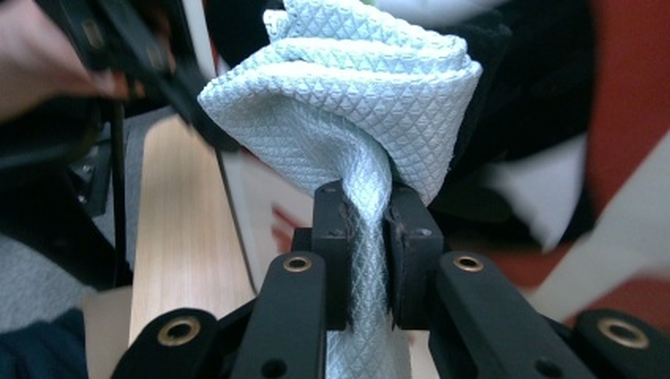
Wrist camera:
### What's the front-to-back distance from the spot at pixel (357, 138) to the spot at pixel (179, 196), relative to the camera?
26.6 cm

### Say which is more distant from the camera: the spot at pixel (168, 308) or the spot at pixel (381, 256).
the spot at pixel (168, 308)

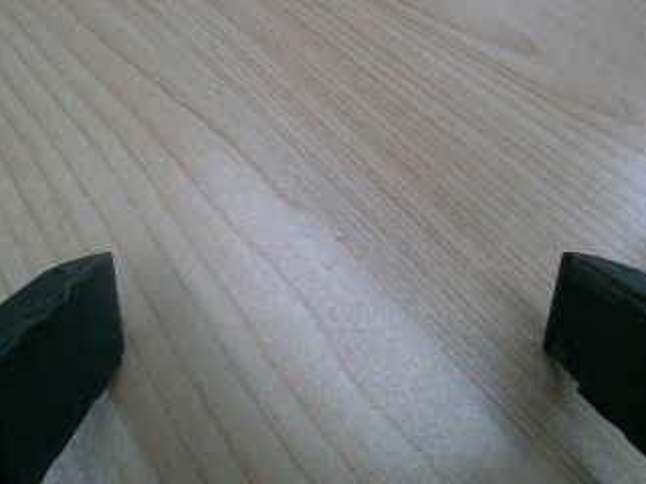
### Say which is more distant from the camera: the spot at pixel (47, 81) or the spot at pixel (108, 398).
the spot at pixel (47, 81)

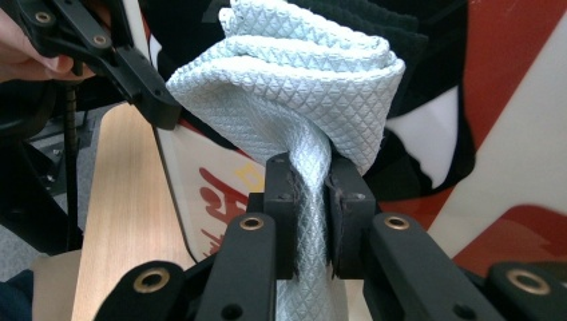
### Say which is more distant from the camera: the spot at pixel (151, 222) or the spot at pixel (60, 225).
the spot at pixel (60, 225)

